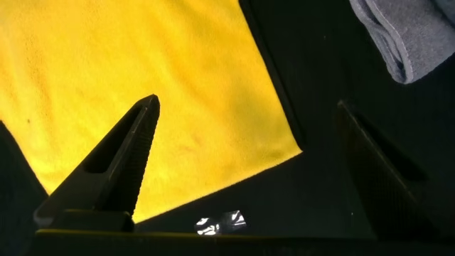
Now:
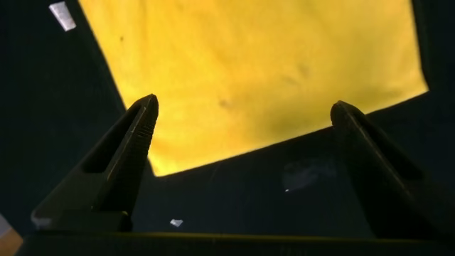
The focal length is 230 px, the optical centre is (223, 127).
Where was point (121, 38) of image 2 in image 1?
[28, 121]
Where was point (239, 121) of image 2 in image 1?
[148, 187]
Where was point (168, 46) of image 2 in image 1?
[74, 126]
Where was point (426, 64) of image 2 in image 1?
[296, 129]
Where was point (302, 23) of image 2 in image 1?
[189, 102]
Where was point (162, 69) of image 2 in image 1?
[70, 146]
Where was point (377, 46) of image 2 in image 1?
[255, 117]
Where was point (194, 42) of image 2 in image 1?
[97, 121]
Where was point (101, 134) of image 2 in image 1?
[16, 208]
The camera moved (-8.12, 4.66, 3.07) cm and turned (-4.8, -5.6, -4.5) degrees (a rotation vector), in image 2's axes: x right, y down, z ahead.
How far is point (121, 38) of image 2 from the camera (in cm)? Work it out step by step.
Match in image 1: (28, 121)
Lens distortion: small
Without the rotation = (28, 121) rotated by (4.8, 5.6, 4.5) degrees = (64, 89)
Disparity in x = 64 − 121 = -57 px
Pixels from centre = 64 − 223 = -159 px
Depth = (focal length × move right − pixels from centre × move ahead) ÷ disparity = (230 × (-8.12) − (-159) × 3.07) ÷ (-57) = (-1867.6 − (-488.13)) ÷ (-57) = -1379.47 ÷ (-57) = 24.2 cm
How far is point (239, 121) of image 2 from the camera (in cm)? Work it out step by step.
Match in image 1: (148, 187)
Lens distortion: small
Without the rotation = (148, 187) rotated by (4.8, 5.6, 4.5) degrees = (170, 161)
Disparity in x = 170 − 239 = -69 px
Pixels from centre = 170 − 223 = -53 px
Depth = (focal length × move right − pixels from centre × move ahead) ÷ disparity = (230 × (-8.12) − (-53) × 3.07) ÷ (-69) = (-1867.6 − (-162.71)) ÷ (-69) = -1704.89 ÷ (-69) = 24.7 cm
